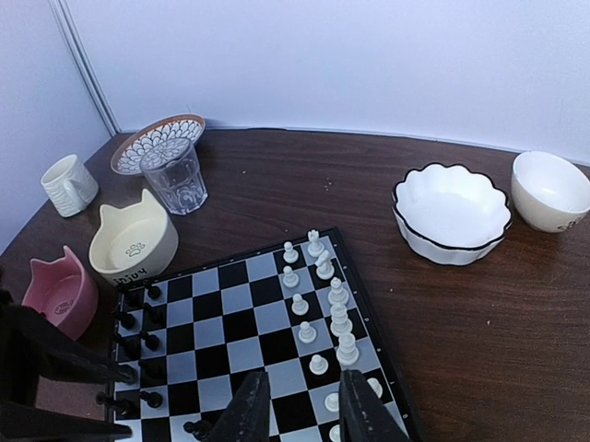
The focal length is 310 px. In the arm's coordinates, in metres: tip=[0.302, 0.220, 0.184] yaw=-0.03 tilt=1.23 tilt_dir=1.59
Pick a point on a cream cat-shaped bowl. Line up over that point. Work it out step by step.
Cream cat-shaped bowl: pixel (134, 244)
Going straight down, the gripper lands at: (340, 439)
Gap right in the image ≈ -0.264 m
Gap up in the image ≈ 0.237 m
Image right, in the arm's axes = (cos(yaw), sin(yaw)) = (cos(-0.03), sin(-0.03)) = (1.000, -0.030)
Image up, in the arm's axes = (-sin(yaw), cos(yaw)) = (0.030, 1.000)
Move = gap right × image right + gap up × image up = -0.264 × (1.000, -0.030) + 0.237 × (0.030, 1.000) = (-0.257, 0.245) m
Target = tip + move = (0.302, 0.220) + (-0.257, 0.245) = (0.045, 0.465) m
Length of the move = √((-0.257)² + 0.245²) = 0.355 m
Lined up before the move (within 0.02 m)? 0.355 ≥ 0.02, so no
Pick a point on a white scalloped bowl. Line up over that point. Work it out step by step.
White scalloped bowl: pixel (454, 216)
Going straight down, the gripper lands at: (340, 439)
Gap right in the image ≈ 0.160 m
Gap up in the image ≈ 0.225 m
Image right, in the arm's axes = (cos(yaw), sin(yaw)) = (cos(-0.03), sin(-0.03)) = (1.000, -0.030)
Image up, in the arm's axes = (-sin(yaw), cos(yaw)) = (0.030, 1.000)
Move = gap right × image right + gap up × image up = 0.160 × (1.000, -0.030) + 0.225 × (0.030, 1.000) = (0.167, 0.220) m
Target = tip + move = (0.302, 0.220) + (0.167, 0.220) = (0.469, 0.440) m
Length of the move = √(0.167² + 0.220²) = 0.276 m
Lined up before the move (within 0.02 m)? 0.276 ≥ 0.02, so no
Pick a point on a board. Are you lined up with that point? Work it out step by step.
Board: pixel (232, 326)
Going straight down, the gripper lands at: (340, 439)
Gap right in the image ≈ -0.094 m
Gap up in the image ≈ 0.107 m
Image right, in the arm's axes = (cos(yaw), sin(yaw)) = (cos(-0.03), sin(-0.03)) = (1.000, -0.030)
Image up, in the arm's axes = (-sin(yaw), cos(yaw)) = (0.030, 1.000)
Move = gap right × image right + gap up × image up = -0.094 × (1.000, -0.030) + 0.107 × (0.030, 1.000) = (-0.091, 0.110) m
Target = tip + move = (0.302, 0.220) + (-0.091, 0.110) = (0.211, 0.330) m
Length of the move = √((-0.091)² + 0.110²) = 0.143 m
Lined up (within 0.02 m)? 0.143 ≥ 0.02, so no
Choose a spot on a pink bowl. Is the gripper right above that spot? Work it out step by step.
Pink bowl: pixel (62, 292)
Going straight down, the gripper lands at: (340, 439)
Gap right in the image ≈ -0.376 m
Gap up in the image ≈ 0.157 m
Image right, in the arm's axes = (cos(yaw), sin(yaw)) = (cos(-0.03), sin(-0.03)) = (1.000, -0.030)
Image up, in the arm's axes = (-sin(yaw), cos(yaw)) = (0.030, 1.000)
Move = gap right × image right + gap up × image up = -0.376 × (1.000, -0.030) + 0.157 × (0.030, 1.000) = (-0.371, 0.168) m
Target = tip + move = (0.302, 0.220) + (-0.371, 0.168) = (-0.069, 0.388) m
Length of the move = √((-0.371)² + 0.168²) = 0.407 m
Lined up (within 0.02 m)? 0.407 ≥ 0.02, so no
